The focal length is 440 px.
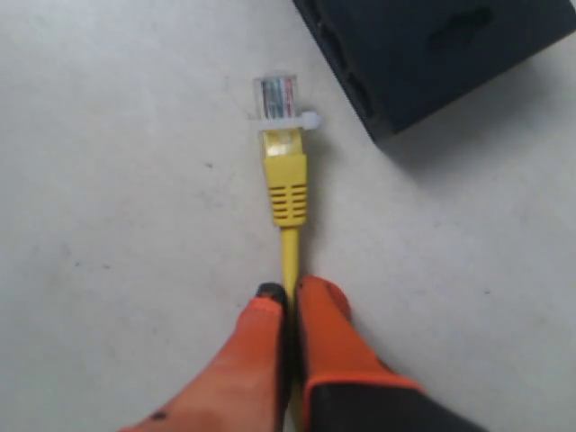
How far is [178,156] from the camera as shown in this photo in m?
0.128

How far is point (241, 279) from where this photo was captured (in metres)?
0.128

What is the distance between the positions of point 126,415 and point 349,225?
8.3 cm

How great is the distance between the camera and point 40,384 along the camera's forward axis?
0.127 m

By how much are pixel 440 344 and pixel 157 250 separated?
3.37 inches

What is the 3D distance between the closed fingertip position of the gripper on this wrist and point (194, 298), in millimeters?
29

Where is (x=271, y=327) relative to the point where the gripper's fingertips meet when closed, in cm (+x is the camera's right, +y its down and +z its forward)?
(-0.5, -0.7, -2.9)

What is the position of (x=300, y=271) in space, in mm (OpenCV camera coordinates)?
(4, 21, 128)

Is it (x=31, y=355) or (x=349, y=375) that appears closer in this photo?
(x=349, y=375)

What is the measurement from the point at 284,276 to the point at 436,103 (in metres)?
0.057

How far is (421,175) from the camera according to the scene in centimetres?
12.9

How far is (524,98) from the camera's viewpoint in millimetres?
129

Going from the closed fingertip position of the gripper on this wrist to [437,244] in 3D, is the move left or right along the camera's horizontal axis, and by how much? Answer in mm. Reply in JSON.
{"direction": "right", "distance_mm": 42}

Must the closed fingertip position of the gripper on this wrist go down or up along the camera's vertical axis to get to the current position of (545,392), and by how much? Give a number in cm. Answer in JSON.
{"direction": "down", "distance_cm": 2.2}

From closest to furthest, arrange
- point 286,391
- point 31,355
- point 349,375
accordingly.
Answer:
1. point 349,375
2. point 286,391
3. point 31,355

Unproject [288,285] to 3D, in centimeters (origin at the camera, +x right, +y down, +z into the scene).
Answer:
(0.0, 2.3, 11.4)

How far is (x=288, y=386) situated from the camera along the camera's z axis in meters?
0.103

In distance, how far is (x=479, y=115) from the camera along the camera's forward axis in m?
0.129

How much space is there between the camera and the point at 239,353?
8.2 centimetres

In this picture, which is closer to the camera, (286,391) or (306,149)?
(286,391)

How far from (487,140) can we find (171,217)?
0.307 ft

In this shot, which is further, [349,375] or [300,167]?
[300,167]

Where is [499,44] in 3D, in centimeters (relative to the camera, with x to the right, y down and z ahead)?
(4.8, -3.5, 10.1)

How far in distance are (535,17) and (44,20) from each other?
129 mm

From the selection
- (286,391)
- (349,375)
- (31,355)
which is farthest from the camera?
(31,355)

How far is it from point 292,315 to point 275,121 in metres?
0.048

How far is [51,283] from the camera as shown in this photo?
0.127m
